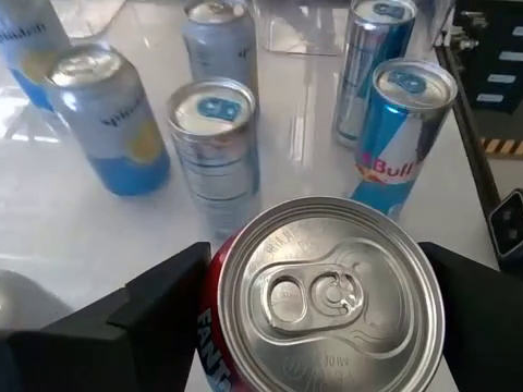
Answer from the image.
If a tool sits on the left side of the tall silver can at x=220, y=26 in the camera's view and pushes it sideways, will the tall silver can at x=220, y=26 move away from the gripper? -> No.
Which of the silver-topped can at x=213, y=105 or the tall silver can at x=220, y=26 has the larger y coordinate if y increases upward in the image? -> The tall silver can.
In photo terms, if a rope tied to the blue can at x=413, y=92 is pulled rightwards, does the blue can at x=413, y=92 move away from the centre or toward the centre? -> Away from the centre.
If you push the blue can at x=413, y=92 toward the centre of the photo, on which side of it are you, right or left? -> Right.
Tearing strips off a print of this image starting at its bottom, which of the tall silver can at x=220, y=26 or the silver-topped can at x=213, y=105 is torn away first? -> The silver-topped can.
